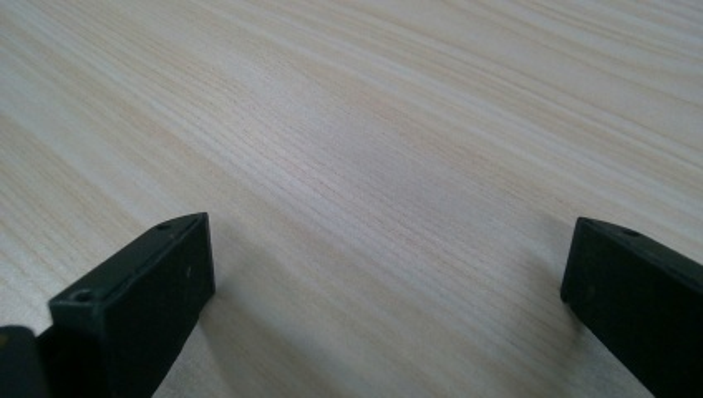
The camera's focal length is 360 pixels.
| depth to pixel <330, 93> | 5.1 inches |
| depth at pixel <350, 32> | 5.6 inches |
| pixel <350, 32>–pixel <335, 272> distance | 3.8 inches |
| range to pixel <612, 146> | 4.7 inches |
